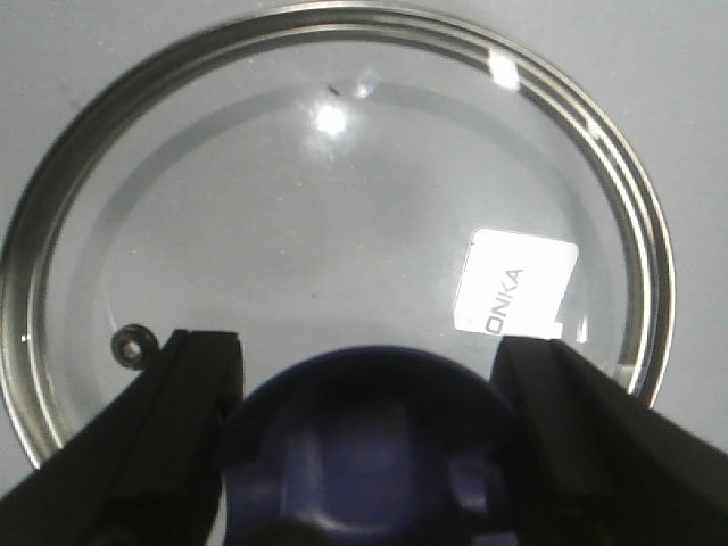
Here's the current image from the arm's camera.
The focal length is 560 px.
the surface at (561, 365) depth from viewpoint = 10.1 centimetres
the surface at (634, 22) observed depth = 15.4 centimetres
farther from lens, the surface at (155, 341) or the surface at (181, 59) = the surface at (155, 341)
